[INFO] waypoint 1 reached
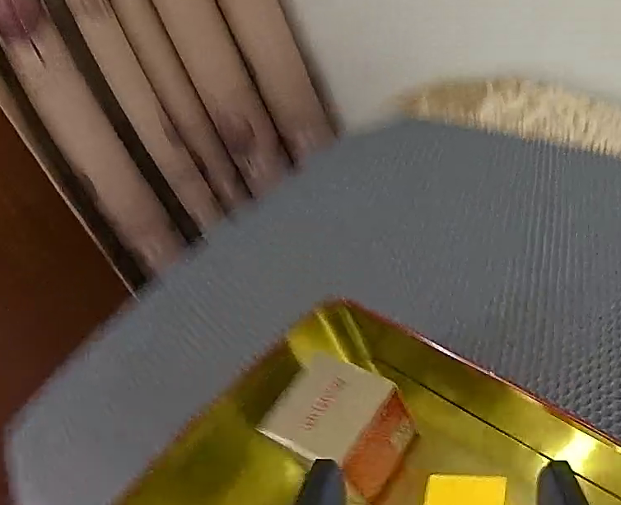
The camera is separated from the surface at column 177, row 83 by 0.728 meters.
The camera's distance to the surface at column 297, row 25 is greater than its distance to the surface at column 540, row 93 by 0.249 meters.
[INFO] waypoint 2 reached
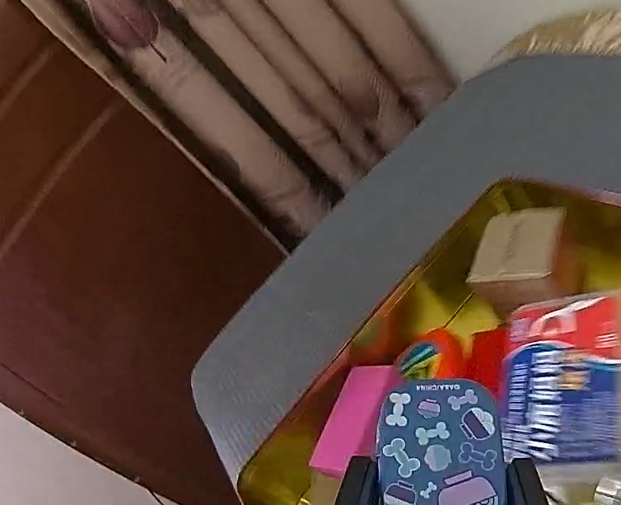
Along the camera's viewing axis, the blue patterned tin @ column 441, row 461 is 0.101 meters out.
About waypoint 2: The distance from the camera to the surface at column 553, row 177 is 0.354 meters.
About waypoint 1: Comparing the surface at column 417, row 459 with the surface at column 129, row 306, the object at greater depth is the surface at column 129, row 306.
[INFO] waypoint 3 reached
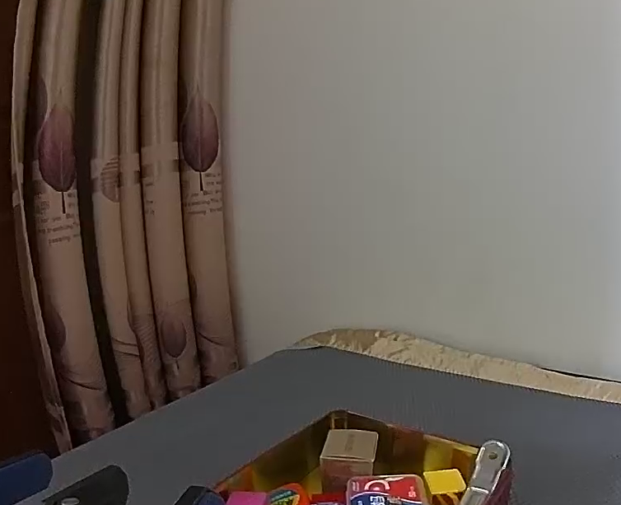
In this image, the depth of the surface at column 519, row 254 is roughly 0.650 meters.
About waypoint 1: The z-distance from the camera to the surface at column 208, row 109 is 0.753 meters.
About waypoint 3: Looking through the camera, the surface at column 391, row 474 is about 0.438 meters away.
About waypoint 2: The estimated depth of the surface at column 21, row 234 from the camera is 0.803 meters.
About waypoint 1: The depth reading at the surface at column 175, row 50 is 0.710 meters.
